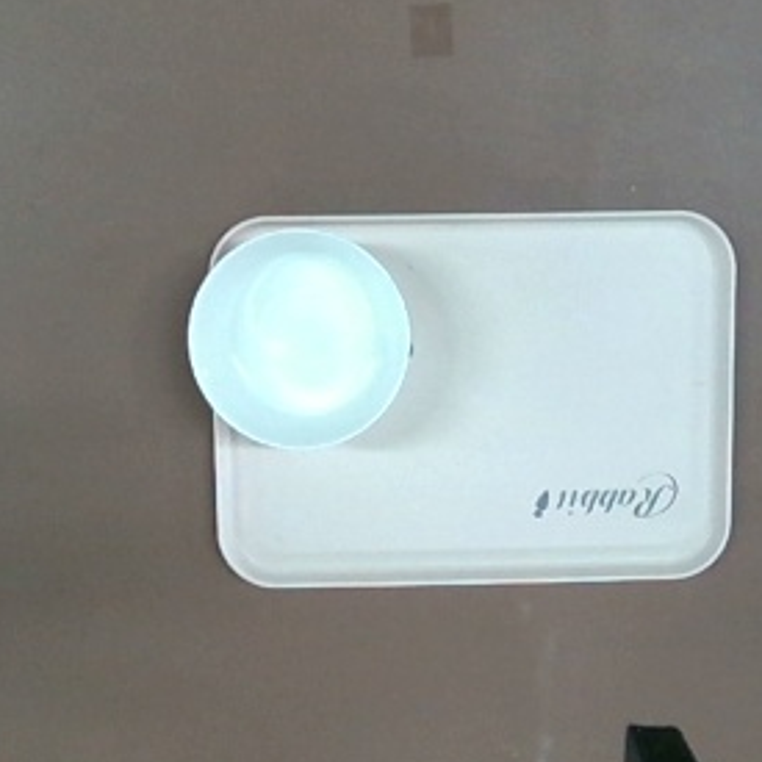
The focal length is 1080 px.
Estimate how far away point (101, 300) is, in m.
0.63
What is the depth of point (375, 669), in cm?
65.3
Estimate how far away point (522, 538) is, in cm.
64.5
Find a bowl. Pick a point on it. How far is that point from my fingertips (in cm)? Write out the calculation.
Where the fingertips would meet: at (312, 750), depth ≈ 16.4 cm
Bowl: at (300, 317), depth ≈ 61.2 cm
Forward = object depth − fingertip depth = 61.2 − 16.4 = 44.8 cm
Right of the fingertips ≈ -3.5 cm
Down from the fingertips ≈ -7.8 cm
Total distance = √(forward² + right² + down²) = √(44.8² + (-3.5)² + (-7.8)²) = 45.6 cm
